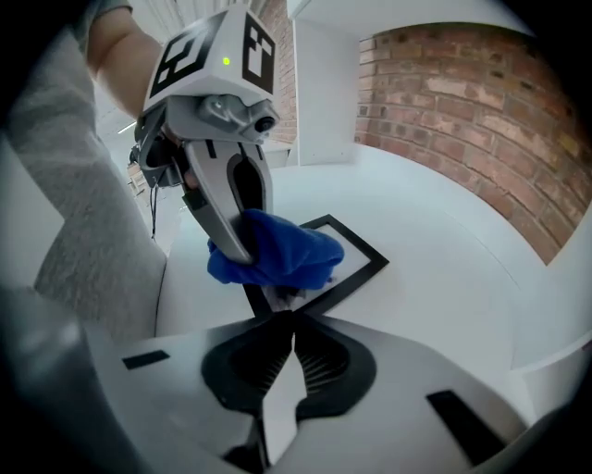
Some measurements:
* **Euclidean the cloth at (277, 252)–the point at (194, 302) (meters):** 0.121
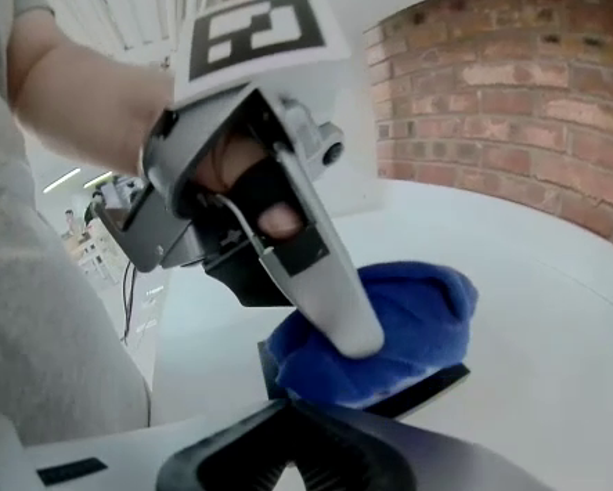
* **Euclidean the point at (407, 306)–the point at (465, 205) (meters):** 0.410
